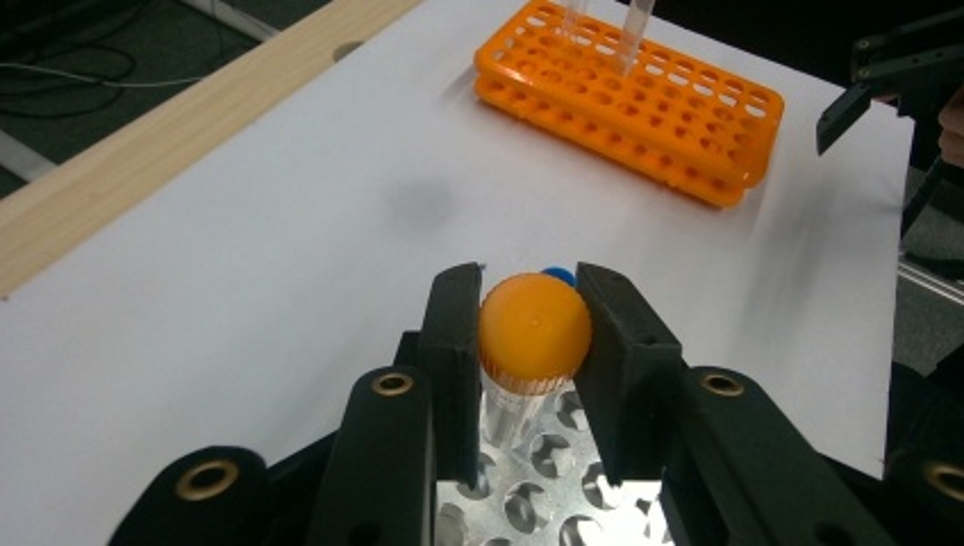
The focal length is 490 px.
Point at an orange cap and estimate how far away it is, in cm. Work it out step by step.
Position in the image: (533, 315)
Edges: (535, 274), (535, 394)
Size in the image = 394 - 274 = 120 px
Actual size ~ 2.2 cm
Distance from the camera = focal length * actual size / size in the image = 490 * 2.2 / 120 = 9.0 cm
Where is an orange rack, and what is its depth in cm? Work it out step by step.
Position in the image: (680, 119)
Edges: (488, 41), (767, 158)
Size in the image = sqrt((767 - 488)**2 + (158 - 41)**2) = 303 px
Actual size ~ 23.8 cm
Distance from the camera = focal length * actual size / size in the image = 490 * 23.8 / 303 = 38.5 cm
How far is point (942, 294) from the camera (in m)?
1.25
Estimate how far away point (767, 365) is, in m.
0.33
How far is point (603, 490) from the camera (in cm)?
19.9
